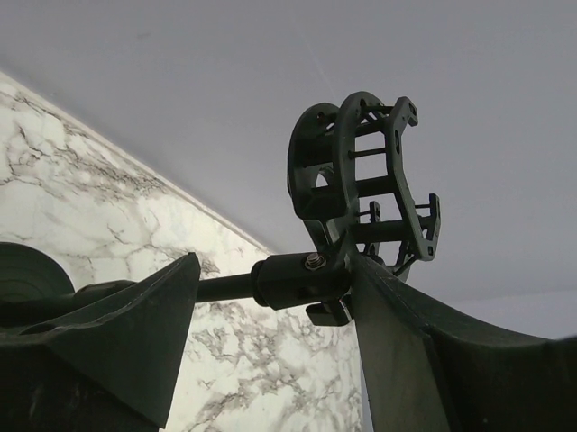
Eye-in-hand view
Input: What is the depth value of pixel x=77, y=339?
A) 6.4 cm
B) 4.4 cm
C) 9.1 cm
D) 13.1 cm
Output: A
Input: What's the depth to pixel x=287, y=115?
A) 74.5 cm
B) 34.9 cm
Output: B
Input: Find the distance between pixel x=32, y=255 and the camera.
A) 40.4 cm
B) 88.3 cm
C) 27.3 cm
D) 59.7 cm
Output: C
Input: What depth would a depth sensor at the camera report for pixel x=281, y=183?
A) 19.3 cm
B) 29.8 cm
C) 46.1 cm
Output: C
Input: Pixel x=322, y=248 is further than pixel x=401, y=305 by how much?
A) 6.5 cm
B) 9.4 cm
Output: A
